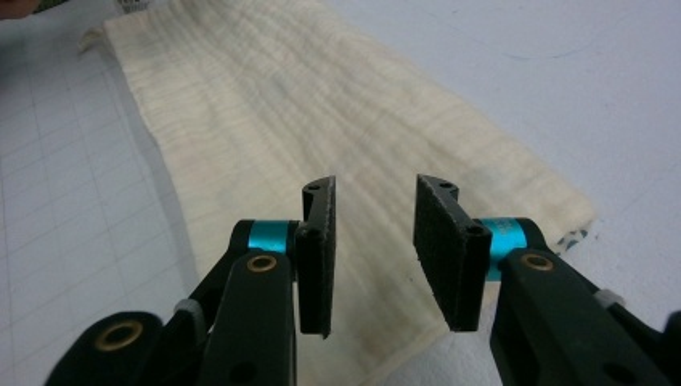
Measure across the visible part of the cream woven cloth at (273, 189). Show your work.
True size ≈ 15.0 cm
Edges: (196, 259), (411, 66)
Size in the image = √((411 − 196)² + (259 − 66)²) = 289 px
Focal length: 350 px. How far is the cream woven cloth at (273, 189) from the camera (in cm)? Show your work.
Distance from the camera = focal length × true size ÷ size in the image = 350 × 15.0 ÷ 289 = 18.2 cm
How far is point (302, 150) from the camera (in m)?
0.179
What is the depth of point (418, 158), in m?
0.162
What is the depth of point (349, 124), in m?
0.180
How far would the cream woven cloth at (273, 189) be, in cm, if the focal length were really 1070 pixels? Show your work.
Distance from the camera = focal length × true size ÷ size in the image = 1070 × 15.0 ÷ 289 = 55.5 cm
